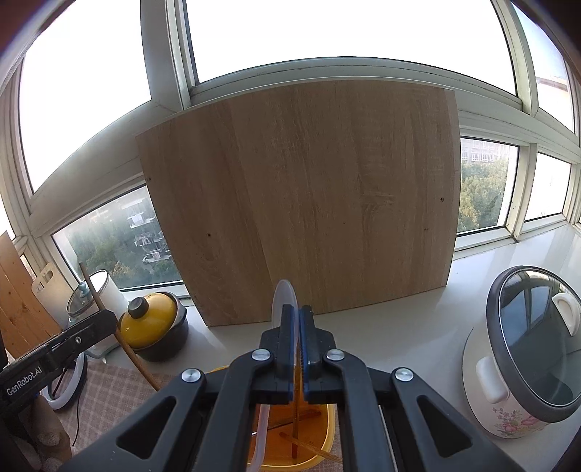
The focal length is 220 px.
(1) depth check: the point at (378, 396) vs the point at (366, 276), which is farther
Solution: point at (366, 276)
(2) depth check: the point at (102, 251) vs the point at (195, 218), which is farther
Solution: point at (102, 251)
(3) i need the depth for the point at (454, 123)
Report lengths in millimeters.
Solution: 261
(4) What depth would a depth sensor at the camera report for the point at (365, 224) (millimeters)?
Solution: 351
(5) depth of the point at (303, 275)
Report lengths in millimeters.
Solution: 394
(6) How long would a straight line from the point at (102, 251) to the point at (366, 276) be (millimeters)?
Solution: 743
